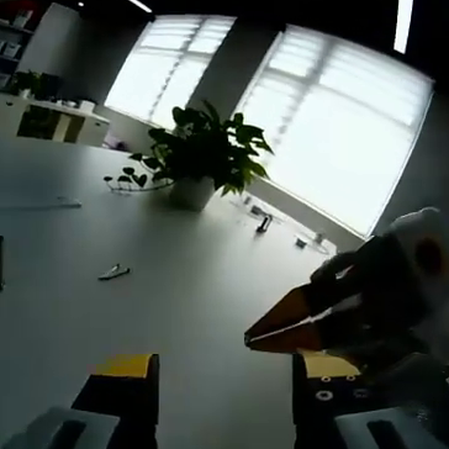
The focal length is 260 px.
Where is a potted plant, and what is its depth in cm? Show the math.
Location: (209, 154)
Opposite edges: (171, 187), (243, 119)
Apparent size = √((243 − 171)² + (187 − 119)²) = 99 px
True size ≈ 32.8 cm
Depth = focal length × true size ÷ apparent size = 260 × 32.8 ÷ 99 = 86.1 cm
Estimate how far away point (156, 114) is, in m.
3.070
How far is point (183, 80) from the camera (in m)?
2.847
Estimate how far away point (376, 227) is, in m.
2.001
